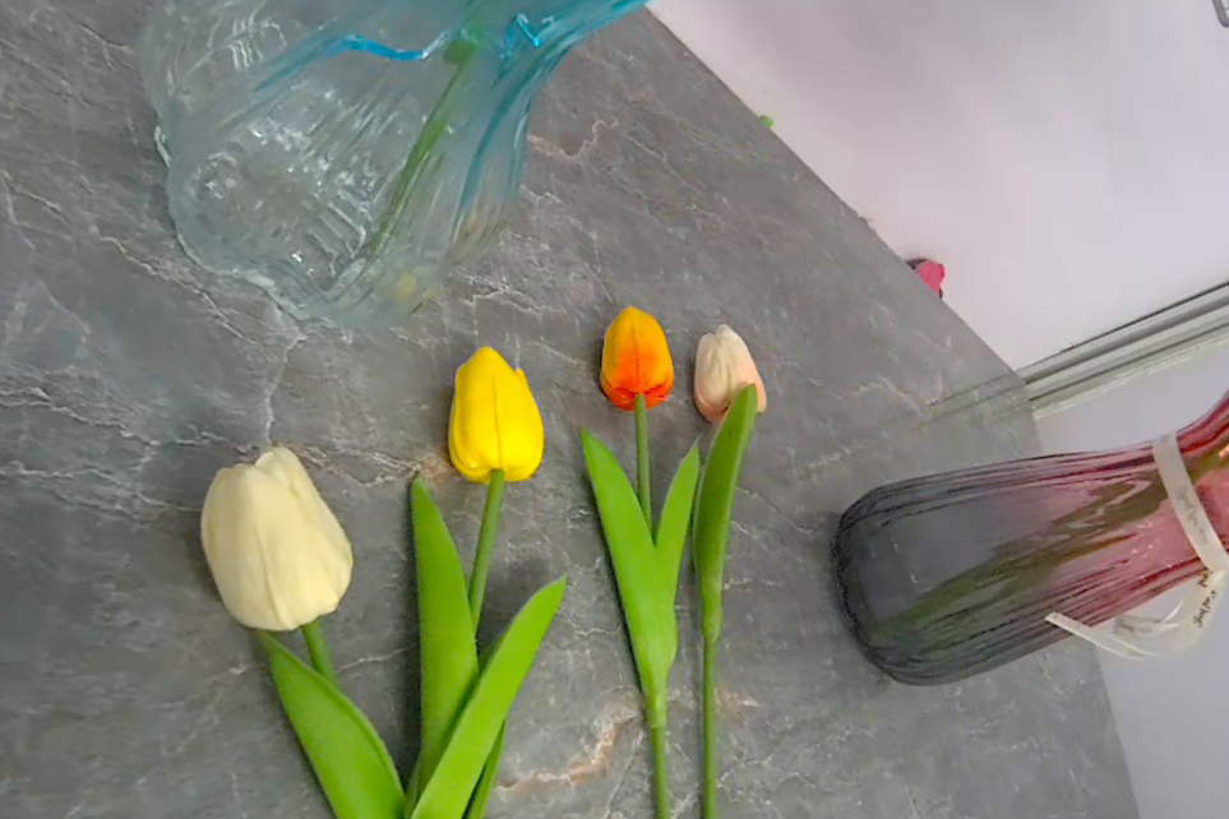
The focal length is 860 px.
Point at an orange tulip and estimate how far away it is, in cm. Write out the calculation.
Pixel: (634, 371)
Edges: (626, 309), (641, 401)
Span in pixels = √((641 − 626)² + (401 − 309)²) = 93 px
Real span ≈ 3.9 cm
Depth = focal length × real span ÷ span in pixels = 860 × 3.9 ÷ 93 = 36.1 cm
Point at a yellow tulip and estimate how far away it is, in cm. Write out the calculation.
Pixel: (499, 430)
Edges: (496, 351), (496, 472)
Span in pixels = 472 − 351 = 121 px
Real span ≈ 4.1 cm
Depth = focal length × real span ÷ span in pixels = 860 × 4.1 ÷ 121 = 29.1 cm
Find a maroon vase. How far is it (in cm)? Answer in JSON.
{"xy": [993, 547], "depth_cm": 42.9}
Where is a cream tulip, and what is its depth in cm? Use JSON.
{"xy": [720, 366], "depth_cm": 42.6}
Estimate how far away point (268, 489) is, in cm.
22.3
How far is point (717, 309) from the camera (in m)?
0.492
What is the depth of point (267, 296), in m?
0.283
